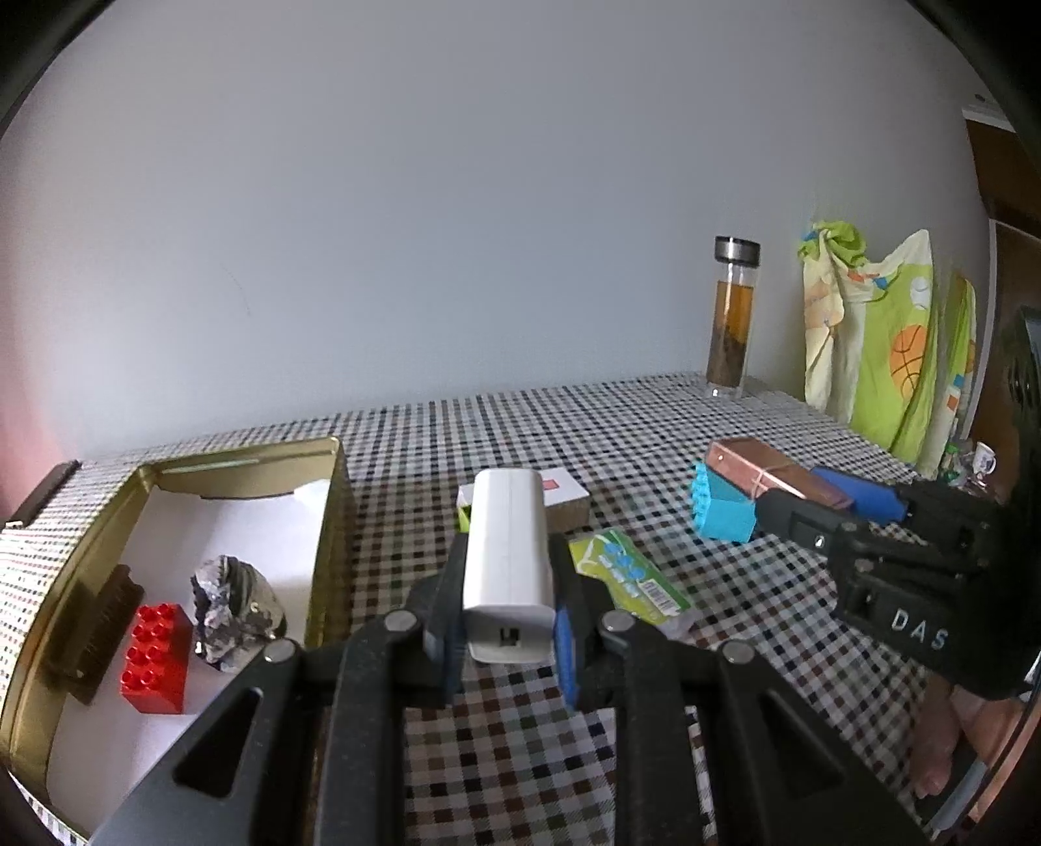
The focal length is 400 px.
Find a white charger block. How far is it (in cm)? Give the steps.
Location: (508, 554)
Opposite edges: (465, 566), (550, 566)
Apparent span = 550 - 465 = 85 px
Physical span ~ 2.1 cm
Depth = focal length * physical span / apparent span = 400 * 2.1 / 85 = 9.9 cm
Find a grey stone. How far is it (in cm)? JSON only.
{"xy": [231, 609], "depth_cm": 14.0}
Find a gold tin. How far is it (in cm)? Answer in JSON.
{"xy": [329, 521], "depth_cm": 18.9}
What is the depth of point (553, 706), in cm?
14.6
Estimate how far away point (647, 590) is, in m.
0.174
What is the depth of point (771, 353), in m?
0.585
